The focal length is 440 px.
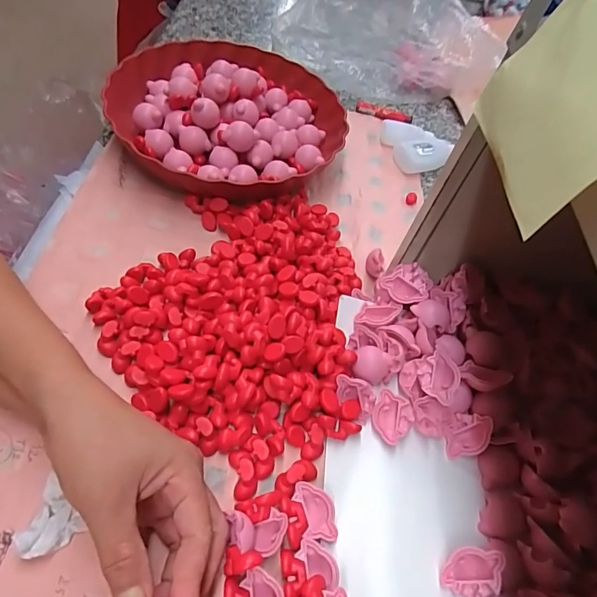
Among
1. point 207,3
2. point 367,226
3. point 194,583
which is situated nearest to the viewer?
point 194,583

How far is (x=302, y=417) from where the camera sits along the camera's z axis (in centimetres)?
31.3

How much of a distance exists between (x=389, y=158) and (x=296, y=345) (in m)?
0.312

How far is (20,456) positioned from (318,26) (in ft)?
2.140

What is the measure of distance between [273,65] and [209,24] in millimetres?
190

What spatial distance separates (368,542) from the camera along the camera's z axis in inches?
12.17

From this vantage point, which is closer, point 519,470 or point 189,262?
point 519,470

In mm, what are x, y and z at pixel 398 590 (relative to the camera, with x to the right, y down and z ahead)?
(68, 198, 296)

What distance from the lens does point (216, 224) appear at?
0.414 m

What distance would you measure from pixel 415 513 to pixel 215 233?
11.28 inches

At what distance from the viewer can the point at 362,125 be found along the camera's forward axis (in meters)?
0.558

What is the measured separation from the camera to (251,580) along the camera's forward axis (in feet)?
0.842

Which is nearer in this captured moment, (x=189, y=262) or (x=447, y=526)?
(x=447, y=526)

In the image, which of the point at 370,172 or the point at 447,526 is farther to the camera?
the point at 370,172

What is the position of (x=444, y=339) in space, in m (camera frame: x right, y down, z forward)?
(0.112, 0.032, 0.336)

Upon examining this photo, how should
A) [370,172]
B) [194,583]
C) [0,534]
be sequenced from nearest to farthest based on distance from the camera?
[194,583] < [0,534] < [370,172]

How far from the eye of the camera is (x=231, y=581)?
252 millimetres

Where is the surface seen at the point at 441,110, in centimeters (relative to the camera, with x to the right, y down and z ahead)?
(20.1, -26.4, 61.2)

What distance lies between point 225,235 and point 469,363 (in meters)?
0.238

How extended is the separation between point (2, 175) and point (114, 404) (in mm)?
1130

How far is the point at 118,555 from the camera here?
0.211 m

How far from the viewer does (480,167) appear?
0.953 ft

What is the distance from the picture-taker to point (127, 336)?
33.1cm
